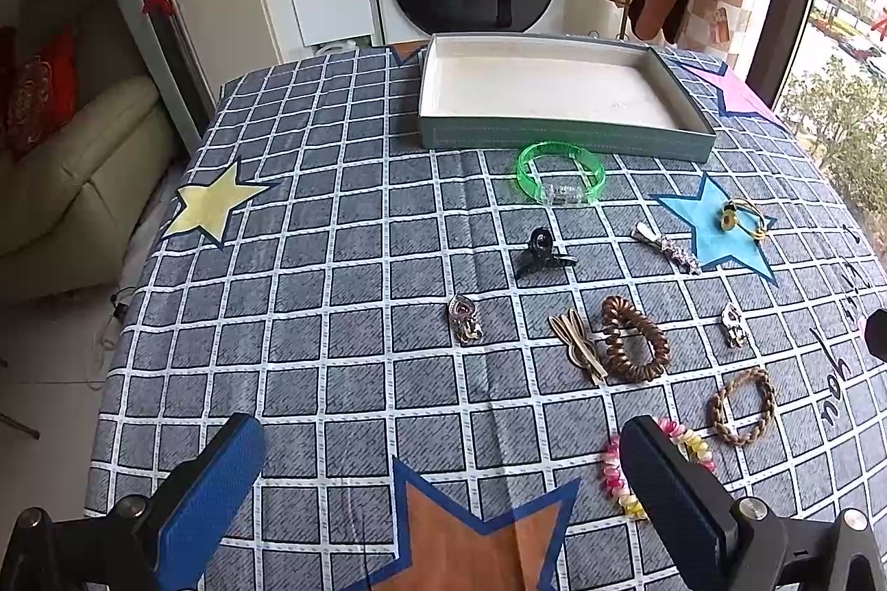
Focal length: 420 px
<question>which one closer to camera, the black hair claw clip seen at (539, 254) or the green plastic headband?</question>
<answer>black hair claw clip</answer>
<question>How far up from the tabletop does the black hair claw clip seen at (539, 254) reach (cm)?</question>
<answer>1.9</answer>
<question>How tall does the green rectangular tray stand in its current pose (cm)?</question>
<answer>3.6</answer>
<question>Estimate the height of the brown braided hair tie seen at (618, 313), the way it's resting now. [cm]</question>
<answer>1.9</answer>
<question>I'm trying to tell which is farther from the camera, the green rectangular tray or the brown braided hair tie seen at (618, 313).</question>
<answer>green rectangular tray</answer>
